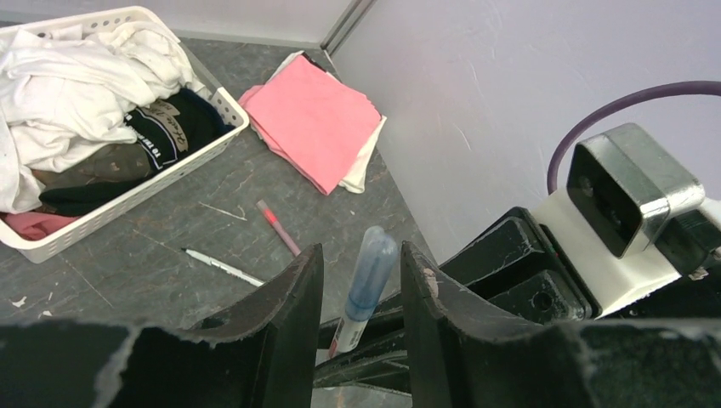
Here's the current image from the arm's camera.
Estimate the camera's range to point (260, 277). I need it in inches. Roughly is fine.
around 20 inches

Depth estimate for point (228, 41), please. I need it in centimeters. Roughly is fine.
around 66 centimeters

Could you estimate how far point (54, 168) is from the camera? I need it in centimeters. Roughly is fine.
around 35 centimeters

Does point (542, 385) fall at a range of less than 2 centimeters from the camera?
no

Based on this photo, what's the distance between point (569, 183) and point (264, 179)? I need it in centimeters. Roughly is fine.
around 49 centimeters

